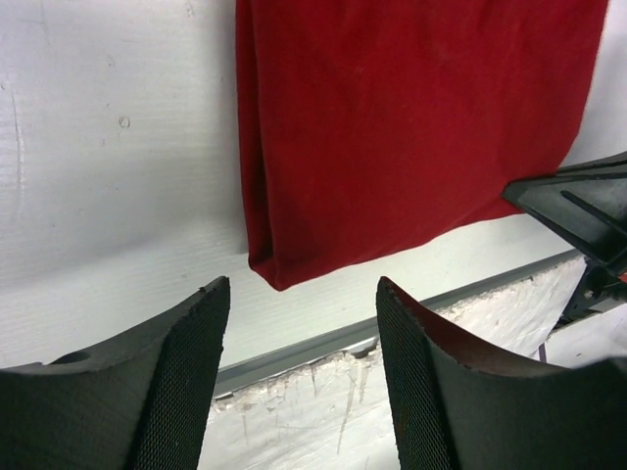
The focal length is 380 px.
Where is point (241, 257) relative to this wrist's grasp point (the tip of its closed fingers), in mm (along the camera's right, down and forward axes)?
(-32, -15, 47)

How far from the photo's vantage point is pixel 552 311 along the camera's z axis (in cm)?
41.2

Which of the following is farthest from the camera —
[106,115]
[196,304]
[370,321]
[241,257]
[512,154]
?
[370,321]

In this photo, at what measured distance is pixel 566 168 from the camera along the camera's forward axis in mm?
253

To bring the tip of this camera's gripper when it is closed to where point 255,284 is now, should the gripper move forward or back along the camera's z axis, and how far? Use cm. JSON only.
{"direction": "forward", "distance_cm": 6.0}

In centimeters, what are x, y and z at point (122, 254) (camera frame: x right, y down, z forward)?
(-8.6, 0.7, 16.5)

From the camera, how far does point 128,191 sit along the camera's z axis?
0.505ft

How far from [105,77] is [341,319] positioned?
191 mm

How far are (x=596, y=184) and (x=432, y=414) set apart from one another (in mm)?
230

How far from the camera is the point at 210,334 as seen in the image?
0.385 feet

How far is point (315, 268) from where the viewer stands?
183mm

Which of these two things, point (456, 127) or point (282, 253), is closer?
point (282, 253)

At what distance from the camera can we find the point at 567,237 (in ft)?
0.848

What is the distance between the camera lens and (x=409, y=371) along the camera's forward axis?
9.3 centimetres

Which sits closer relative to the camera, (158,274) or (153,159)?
(153,159)

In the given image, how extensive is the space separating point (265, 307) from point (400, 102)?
0.131 meters

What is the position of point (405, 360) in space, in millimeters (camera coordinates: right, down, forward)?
(22, 32, 99)

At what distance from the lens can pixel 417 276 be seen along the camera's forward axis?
276 millimetres

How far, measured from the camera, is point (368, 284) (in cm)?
25.5

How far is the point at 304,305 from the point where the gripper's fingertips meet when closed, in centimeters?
8.8

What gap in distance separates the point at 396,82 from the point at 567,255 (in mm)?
317

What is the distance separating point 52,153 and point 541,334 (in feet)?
1.584

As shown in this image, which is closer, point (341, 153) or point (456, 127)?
point (341, 153)

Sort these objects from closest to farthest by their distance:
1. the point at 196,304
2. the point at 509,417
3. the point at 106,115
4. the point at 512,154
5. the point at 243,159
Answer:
the point at 509,417
the point at 196,304
the point at 106,115
the point at 243,159
the point at 512,154

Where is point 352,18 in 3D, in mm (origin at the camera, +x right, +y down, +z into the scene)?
(12, -79, 137)

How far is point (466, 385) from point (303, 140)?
0.380 feet

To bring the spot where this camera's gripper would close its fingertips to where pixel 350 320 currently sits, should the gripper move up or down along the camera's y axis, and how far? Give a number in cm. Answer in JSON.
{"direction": "down", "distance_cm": 3.3}
